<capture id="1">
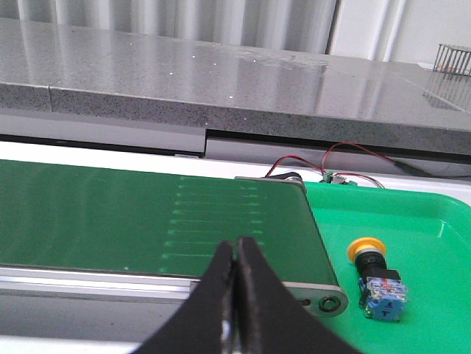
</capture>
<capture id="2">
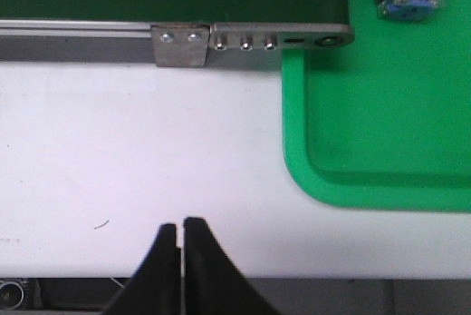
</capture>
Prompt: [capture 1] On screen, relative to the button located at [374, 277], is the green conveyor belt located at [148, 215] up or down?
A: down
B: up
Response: B

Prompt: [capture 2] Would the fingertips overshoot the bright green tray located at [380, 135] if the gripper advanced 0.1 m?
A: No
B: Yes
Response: A

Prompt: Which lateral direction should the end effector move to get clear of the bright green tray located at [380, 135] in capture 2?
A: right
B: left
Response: B

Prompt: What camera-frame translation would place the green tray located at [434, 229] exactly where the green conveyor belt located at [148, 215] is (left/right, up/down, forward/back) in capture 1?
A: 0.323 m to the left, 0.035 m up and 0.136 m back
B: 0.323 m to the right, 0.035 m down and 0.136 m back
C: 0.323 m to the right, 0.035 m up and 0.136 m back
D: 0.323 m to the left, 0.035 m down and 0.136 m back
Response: A

